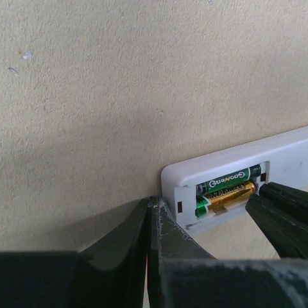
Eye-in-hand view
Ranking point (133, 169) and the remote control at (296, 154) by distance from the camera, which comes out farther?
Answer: The remote control at (296, 154) sits farther back.
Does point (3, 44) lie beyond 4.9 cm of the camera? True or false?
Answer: True
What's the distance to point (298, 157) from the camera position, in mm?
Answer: The camera is 166 mm from point (298, 157).
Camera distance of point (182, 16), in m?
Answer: 0.129 m.
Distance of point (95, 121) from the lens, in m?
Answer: 0.126 m.
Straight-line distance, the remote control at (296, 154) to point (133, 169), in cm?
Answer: About 10.0 cm.
